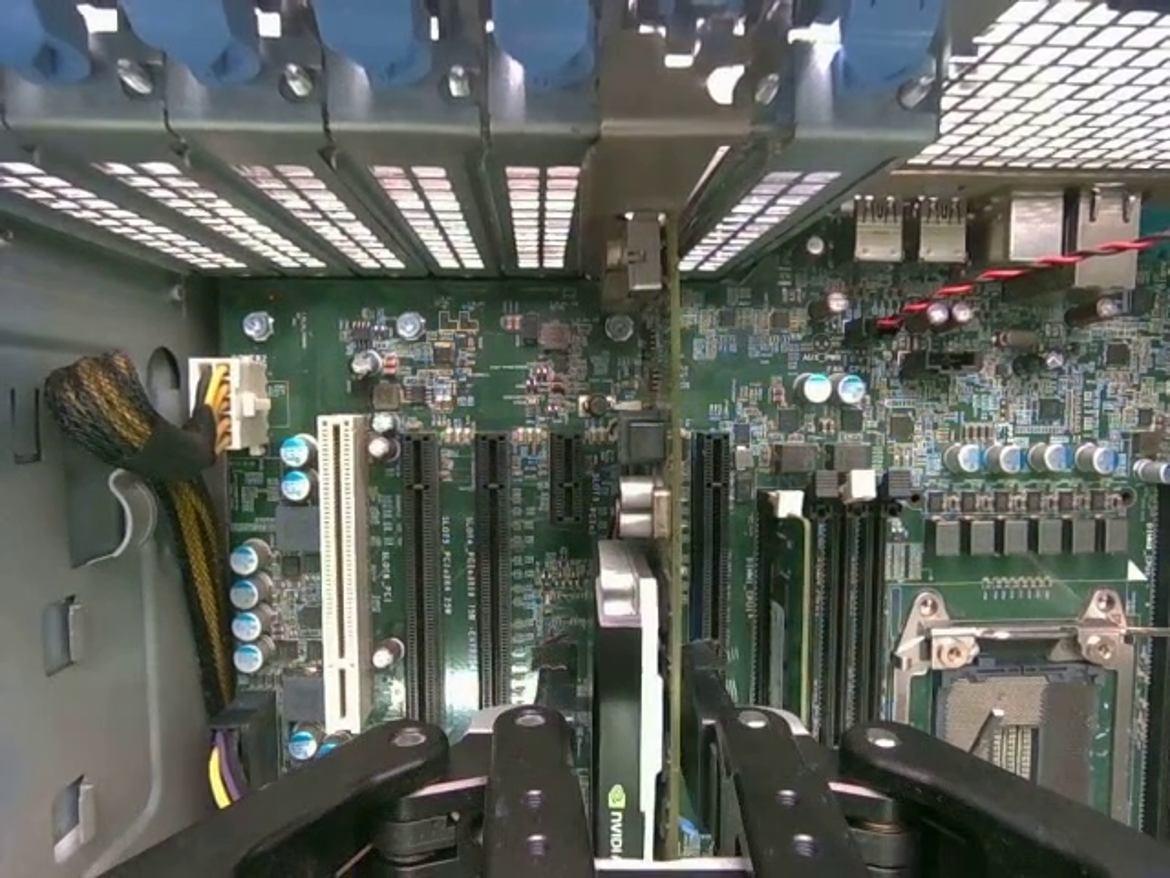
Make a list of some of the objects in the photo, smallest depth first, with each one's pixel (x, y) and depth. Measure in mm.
black braided power cable: [103, 405]; 132 mm
green motherboard: [927, 527]; 212 mm

